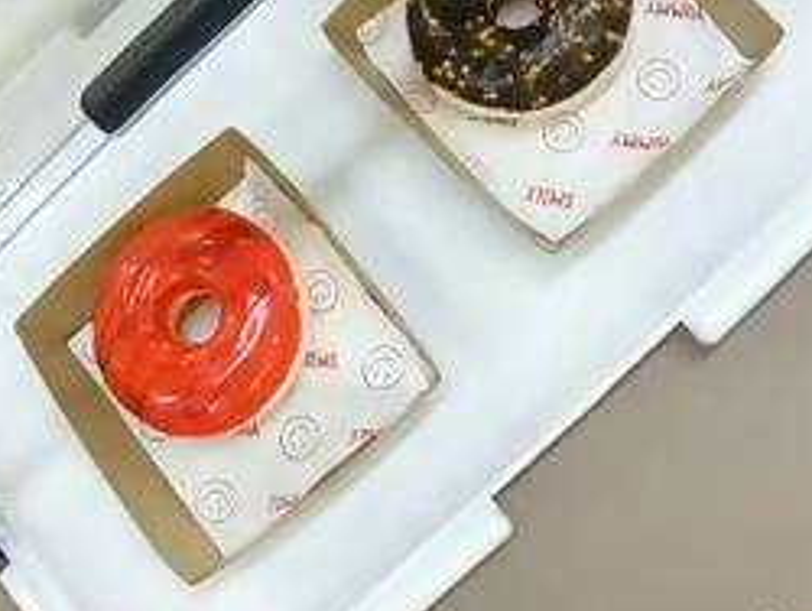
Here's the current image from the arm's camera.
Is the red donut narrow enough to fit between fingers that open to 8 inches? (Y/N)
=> Y
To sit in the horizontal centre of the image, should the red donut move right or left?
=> right
